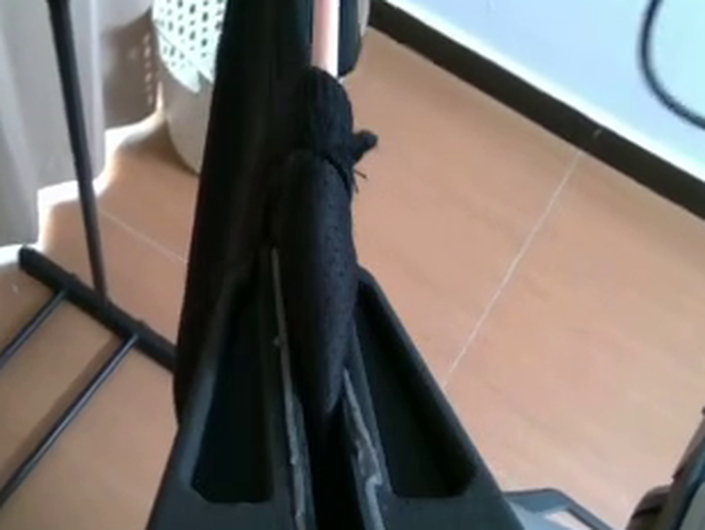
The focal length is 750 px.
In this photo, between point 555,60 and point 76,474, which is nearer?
point 76,474

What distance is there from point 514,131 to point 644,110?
26.7 cm

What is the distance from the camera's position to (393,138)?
1.714 m

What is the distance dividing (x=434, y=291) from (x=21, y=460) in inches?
33.14

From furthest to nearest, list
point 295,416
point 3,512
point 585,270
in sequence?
point 585,270 → point 3,512 → point 295,416

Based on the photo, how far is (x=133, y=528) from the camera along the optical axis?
3.770 ft

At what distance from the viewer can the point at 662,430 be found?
1.482 metres

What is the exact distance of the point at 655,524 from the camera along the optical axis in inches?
20.18

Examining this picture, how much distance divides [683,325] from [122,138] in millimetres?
1209

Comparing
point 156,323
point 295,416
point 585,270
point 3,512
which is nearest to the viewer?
point 295,416

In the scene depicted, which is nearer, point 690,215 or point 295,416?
point 295,416

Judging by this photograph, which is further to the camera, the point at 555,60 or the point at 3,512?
the point at 555,60

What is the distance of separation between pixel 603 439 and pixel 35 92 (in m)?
1.186

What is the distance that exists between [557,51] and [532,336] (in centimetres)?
61.3

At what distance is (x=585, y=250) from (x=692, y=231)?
0.862ft

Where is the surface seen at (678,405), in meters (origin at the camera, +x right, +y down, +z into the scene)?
(0.619, 0.273, 1.519)

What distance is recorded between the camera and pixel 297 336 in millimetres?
100

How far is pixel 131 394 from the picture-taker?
126.9 cm

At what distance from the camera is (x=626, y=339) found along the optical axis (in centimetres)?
156.7

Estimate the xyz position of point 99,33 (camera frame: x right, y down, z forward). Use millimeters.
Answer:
(-428, -392, 1231)

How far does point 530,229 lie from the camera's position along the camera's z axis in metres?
1.655

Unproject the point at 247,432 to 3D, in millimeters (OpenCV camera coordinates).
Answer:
(-13, 21, 92)

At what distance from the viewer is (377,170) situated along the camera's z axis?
165.4 cm
